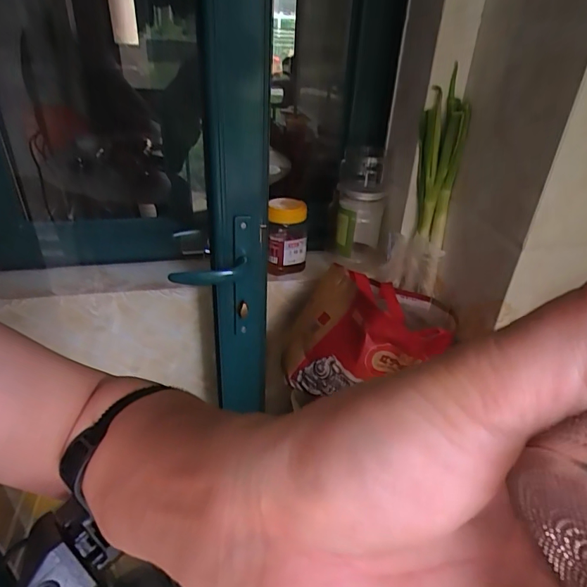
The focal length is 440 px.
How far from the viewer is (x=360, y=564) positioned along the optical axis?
0.103 metres

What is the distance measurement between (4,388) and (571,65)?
685 millimetres

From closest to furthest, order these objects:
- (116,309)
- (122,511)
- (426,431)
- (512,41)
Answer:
(426,431) < (122,511) < (512,41) < (116,309)

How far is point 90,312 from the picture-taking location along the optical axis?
2.923 ft

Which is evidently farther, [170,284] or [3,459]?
[170,284]

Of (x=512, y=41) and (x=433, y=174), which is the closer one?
(x=512, y=41)

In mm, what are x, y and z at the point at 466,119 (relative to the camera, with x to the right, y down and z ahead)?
(296, -297, 749)

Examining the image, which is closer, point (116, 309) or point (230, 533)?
point (230, 533)

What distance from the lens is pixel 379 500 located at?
98mm

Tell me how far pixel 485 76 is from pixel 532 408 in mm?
720

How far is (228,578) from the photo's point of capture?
116 millimetres

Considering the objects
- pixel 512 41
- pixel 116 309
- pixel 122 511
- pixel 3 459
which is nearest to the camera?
pixel 122 511

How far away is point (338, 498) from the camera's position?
0.331 ft

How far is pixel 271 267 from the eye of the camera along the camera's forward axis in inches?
37.73

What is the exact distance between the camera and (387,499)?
3.82 inches

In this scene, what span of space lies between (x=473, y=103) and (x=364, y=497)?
2.496 feet

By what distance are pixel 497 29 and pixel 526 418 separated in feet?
2.326

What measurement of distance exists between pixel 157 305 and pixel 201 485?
82.3 cm

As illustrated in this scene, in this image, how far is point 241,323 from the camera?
752mm

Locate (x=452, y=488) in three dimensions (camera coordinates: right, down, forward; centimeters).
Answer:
(3.4, 4.2, 9.4)

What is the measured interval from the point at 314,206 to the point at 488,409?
0.999 m

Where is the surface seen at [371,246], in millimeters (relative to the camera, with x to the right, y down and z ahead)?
(181, -109, 1019)

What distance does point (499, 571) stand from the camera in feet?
0.376
